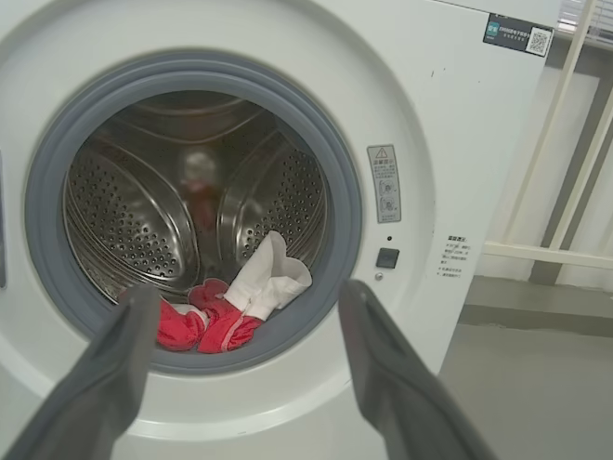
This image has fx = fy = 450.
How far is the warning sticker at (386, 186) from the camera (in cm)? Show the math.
Actual span ≈ 8.0 cm
Edges: (380, 145), (392, 221)
Span in the image = √((392 - 380)² + (221 - 145)²) = 77 px
Distance from the camera = focal length × actual span / span in the image = 450 × 8.0 / 77 = 46.8 cm
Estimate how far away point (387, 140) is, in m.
0.44
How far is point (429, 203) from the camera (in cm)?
45.7
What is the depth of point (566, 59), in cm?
133.9
